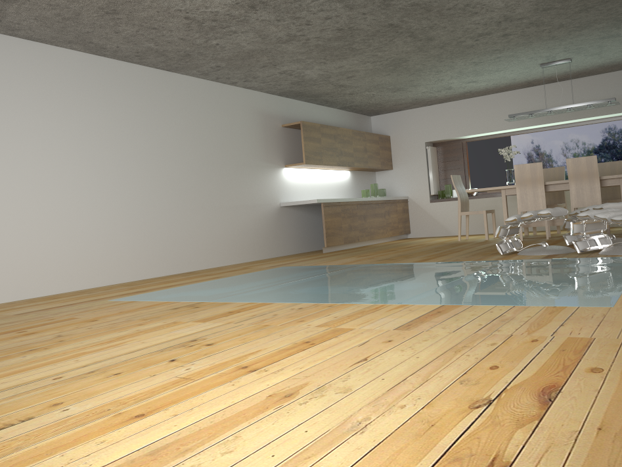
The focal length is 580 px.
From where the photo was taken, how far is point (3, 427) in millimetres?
1687

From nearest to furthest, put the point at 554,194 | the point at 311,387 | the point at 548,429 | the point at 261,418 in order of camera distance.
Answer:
the point at 548,429
the point at 261,418
the point at 311,387
the point at 554,194

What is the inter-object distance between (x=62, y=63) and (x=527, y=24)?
4.94 metres

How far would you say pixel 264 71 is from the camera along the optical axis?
24.2 ft

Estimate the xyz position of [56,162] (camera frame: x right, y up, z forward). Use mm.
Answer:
(-2501, 695, 5703)

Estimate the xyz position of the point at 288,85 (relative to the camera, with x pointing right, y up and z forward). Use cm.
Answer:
(-32, 212, 823)

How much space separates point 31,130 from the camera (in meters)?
5.50

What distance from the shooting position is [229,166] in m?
7.85

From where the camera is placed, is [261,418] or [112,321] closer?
[261,418]

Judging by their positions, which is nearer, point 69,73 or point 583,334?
point 583,334

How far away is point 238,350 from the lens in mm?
2446

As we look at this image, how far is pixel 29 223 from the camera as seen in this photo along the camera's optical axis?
544 cm

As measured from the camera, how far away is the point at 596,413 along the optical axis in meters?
1.42

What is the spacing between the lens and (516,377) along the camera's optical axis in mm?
1764

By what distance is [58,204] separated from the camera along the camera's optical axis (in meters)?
5.70

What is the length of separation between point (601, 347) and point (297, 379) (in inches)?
41.4

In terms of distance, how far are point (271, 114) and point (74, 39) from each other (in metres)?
3.56

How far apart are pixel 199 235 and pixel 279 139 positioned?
231 centimetres

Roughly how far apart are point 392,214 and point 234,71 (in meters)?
4.46

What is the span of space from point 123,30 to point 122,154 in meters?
1.43

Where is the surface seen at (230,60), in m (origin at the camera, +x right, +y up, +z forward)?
(-0.95, 2.03, 6.76)

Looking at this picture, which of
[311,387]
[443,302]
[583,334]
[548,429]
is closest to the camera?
[548,429]

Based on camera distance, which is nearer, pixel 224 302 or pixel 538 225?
pixel 224 302
